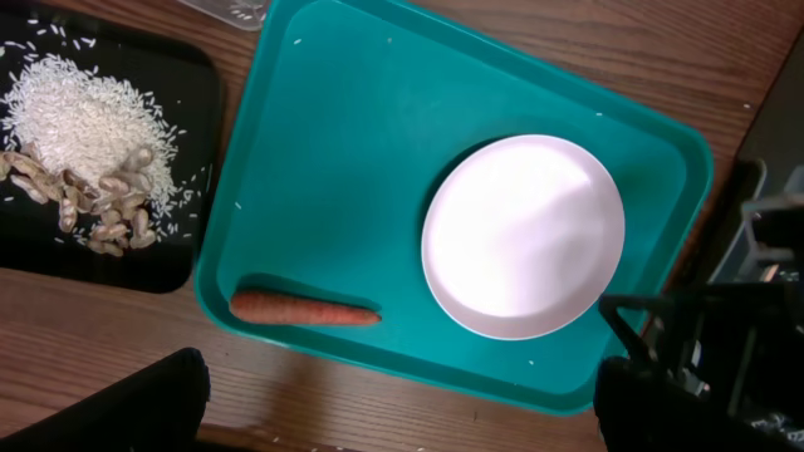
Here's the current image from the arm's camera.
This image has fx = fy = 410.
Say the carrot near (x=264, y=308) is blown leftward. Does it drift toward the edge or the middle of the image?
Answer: The edge
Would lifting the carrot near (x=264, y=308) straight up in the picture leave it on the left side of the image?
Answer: Yes
